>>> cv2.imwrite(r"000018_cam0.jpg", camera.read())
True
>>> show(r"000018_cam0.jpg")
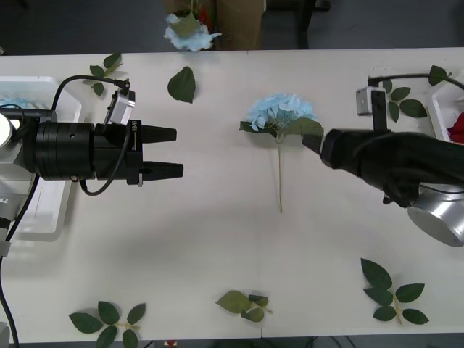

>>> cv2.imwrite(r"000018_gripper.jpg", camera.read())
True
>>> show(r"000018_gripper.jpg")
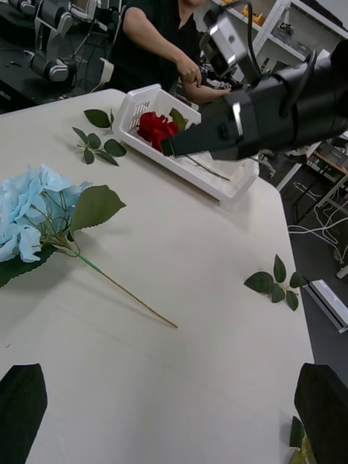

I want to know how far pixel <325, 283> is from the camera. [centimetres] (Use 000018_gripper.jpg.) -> 232.5 cm
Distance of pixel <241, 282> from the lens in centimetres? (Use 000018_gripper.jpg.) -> 54.0 cm
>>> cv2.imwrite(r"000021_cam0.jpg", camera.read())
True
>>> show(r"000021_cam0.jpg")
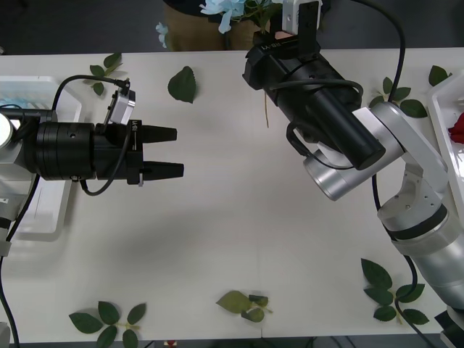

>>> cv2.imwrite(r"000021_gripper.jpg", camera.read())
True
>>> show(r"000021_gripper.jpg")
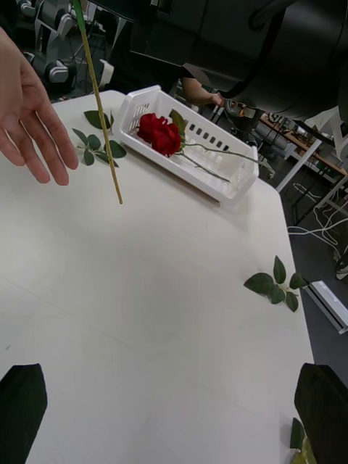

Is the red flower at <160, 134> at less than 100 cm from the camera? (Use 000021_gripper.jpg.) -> yes
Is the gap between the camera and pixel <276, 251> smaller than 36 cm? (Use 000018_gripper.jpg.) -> no
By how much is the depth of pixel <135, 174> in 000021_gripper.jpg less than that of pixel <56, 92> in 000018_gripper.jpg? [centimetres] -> 158.0 cm
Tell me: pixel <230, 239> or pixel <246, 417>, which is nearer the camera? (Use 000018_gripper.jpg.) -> pixel <246, 417>
